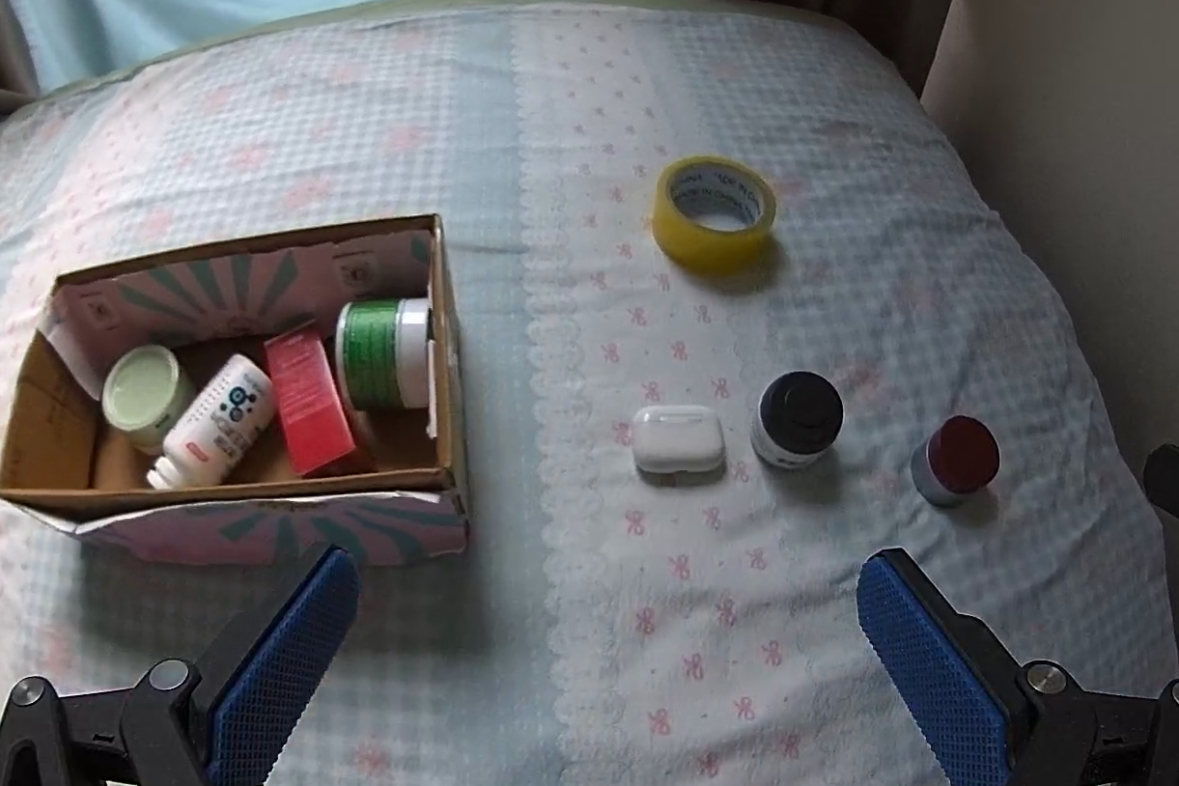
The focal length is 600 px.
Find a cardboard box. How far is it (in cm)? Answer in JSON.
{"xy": [210, 302], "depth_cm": 35.2}
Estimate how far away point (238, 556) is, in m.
0.298
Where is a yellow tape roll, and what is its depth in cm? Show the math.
Pixel: (715, 210)
Edges: (653, 203), (771, 227)
Size in the image = sqrt((771 - 653)^2 + (227 - 203)^2) = 120 px
Actual size ≈ 9.3 cm
Distance from the camera = focal length * actual size / size in the image = 600 * 9.3 / 120 = 46.5 cm
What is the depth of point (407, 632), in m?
0.307
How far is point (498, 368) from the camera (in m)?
0.405
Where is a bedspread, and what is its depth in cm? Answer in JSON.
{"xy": [607, 764], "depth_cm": 27.4}
